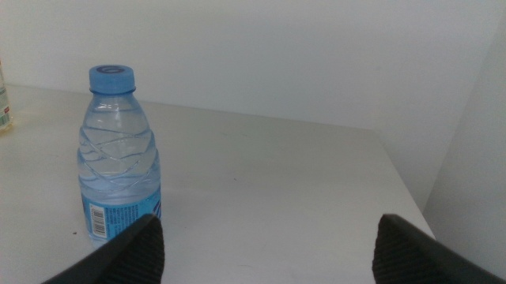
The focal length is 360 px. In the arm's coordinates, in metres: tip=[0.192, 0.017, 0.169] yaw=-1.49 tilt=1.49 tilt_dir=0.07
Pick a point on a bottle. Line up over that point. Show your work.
Bottle: pixel (118, 162)
Where the gripper would land: below the picture
Gap right in the picture ≈ -0.105 m
Gap up in the picture ≈ 0.151 m
Picture right, in the arm's axes = (cos(yaw), sin(yaw)) = (cos(-1.49), sin(-1.49)) = (0.081, -0.997)
Picture up, in the arm's axes = (-sin(yaw), cos(yaw)) = (0.997, 0.081)
Move = gap right × picture right + gap up × picture up = -0.105 × (0.081, -0.997) + 0.151 × (0.997, 0.081) = (0.142, 0.117) m
Target = tip + move = (0.192, 0.017) + (0.142, 0.117) = (0.334, 0.134) m
Length of the move = √(0.142² + 0.117²) = 0.184 m
Lined up to begin with (within 0.02 m)? 0.184 ≥ 0.02, so no
